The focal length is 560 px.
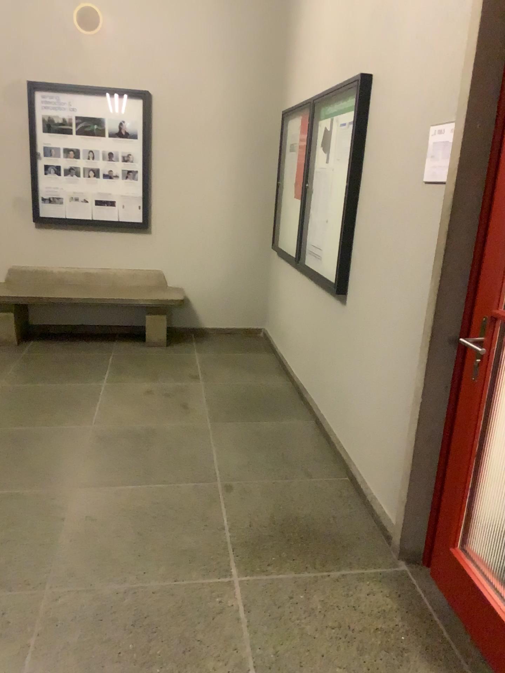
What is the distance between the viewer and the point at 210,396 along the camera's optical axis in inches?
149

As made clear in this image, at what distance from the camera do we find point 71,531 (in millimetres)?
2328

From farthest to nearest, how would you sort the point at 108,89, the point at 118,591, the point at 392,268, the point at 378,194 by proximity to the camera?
1. the point at 108,89
2. the point at 378,194
3. the point at 392,268
4. the point at 118,591

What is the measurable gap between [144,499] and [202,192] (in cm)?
311

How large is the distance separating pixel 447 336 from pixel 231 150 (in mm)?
3447

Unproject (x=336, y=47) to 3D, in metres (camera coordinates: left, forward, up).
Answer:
(-0.51, 3.33, 1.69)

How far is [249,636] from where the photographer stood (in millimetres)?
1866

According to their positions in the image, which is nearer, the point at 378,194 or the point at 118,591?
the point at 118,591

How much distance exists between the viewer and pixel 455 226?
1.94 m

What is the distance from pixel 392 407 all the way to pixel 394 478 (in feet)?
1.00

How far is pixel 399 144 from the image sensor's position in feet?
7.95

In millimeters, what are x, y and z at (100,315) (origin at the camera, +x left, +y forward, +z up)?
(1284, 4711, 116)

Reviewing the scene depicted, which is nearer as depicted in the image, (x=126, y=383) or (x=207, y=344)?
(x=126, y=383)

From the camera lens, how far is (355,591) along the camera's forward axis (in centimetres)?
208

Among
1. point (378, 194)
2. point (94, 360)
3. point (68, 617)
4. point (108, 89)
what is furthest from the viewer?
point (108, 89)

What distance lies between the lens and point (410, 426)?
2178mm

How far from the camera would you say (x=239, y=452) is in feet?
10.1

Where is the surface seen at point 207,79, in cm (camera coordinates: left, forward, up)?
(37, 475, 214)

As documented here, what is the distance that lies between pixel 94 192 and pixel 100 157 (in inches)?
11.5

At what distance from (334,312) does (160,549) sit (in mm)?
1675

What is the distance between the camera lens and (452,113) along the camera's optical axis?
1.96 m

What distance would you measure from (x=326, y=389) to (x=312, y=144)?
168cm
